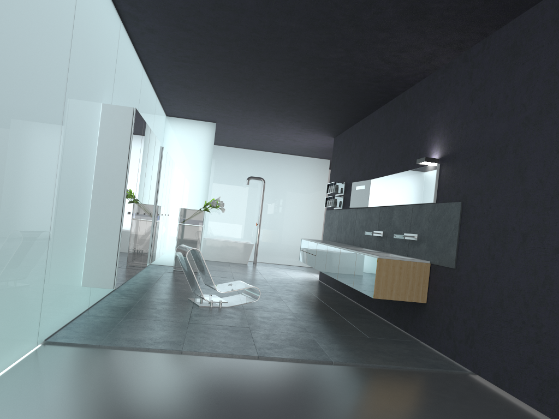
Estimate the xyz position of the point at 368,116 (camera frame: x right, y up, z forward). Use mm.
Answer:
(1834, 2130, 9946)

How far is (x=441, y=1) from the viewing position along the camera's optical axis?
492 cm

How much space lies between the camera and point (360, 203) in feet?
31.5

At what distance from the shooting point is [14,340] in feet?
12.8

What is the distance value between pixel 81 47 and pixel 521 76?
4414 mm

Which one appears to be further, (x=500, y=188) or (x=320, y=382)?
(x=500, y=188)

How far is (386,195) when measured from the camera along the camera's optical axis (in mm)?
8306

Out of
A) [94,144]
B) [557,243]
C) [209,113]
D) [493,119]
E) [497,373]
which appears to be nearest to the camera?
[557,243]

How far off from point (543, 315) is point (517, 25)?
3001 millimetres

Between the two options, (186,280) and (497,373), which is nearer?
(497,373)

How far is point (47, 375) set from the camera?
380 cm

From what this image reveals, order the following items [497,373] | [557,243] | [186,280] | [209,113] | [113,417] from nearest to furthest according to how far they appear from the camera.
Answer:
[113,417]
[557,243]
[497,373]
[186,280]
[209,113]

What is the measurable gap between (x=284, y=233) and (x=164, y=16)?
36.2 ft

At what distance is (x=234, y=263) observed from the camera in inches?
596

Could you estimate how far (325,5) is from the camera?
528 centimetres

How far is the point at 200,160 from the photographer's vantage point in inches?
487

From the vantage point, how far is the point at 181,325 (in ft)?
19.4

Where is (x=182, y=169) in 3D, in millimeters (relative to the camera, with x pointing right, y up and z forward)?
(-2477, 1288, 12304)

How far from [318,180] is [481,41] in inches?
434

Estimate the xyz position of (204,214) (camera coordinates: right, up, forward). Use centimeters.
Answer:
(-191, 15, 1238)

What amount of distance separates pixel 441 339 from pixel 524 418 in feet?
6.35

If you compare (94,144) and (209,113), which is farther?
(209,113)

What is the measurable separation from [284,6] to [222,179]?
11067mm
